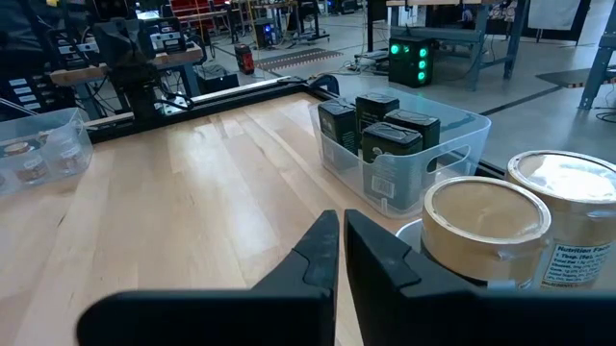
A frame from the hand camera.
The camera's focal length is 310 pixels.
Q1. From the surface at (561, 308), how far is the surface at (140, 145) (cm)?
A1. Approximately 67.4 cm

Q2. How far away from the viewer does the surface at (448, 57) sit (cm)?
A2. Approximately 409.8 cm

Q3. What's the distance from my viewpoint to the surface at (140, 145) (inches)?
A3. Approximately 23.8 in

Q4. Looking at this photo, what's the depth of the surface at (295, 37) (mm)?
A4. Approximately 5335 mm

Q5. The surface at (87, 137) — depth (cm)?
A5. Approximately 58.4 cm

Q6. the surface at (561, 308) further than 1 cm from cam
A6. Yes

